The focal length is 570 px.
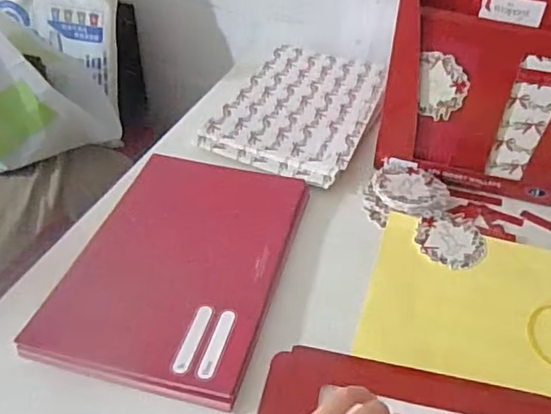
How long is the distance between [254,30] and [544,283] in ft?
1.887

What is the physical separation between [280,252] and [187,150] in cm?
19.7

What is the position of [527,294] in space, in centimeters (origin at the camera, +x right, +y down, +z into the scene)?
(22.8, 7.9, 51.1)

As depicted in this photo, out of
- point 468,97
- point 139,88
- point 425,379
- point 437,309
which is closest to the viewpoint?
point 425,379

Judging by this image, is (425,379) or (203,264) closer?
(425,379)

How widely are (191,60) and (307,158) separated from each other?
429mm

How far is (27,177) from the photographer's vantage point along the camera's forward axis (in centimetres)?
80.9

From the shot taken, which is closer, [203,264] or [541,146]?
[203,264]

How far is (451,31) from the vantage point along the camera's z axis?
0.529 m

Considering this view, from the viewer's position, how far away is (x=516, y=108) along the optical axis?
0.558 meters

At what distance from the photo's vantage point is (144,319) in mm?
471

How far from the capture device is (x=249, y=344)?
1.503 feet

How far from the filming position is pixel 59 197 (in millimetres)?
786

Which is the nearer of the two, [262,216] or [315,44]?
[262,216]

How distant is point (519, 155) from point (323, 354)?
305 mm

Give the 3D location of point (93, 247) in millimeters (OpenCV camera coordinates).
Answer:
(-167, 37, 528)

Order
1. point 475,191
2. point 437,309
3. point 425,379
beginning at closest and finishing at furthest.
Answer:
point 425,379, point 437,309, point 475,191

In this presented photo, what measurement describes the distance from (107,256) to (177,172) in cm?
13.6

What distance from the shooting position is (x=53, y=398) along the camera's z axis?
1.414ft

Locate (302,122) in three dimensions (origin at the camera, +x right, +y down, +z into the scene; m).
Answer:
(0.033, -0.103, 0.684)

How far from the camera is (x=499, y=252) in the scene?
549mm

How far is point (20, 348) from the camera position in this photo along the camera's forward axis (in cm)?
44.5

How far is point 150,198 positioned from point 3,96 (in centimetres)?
31.2
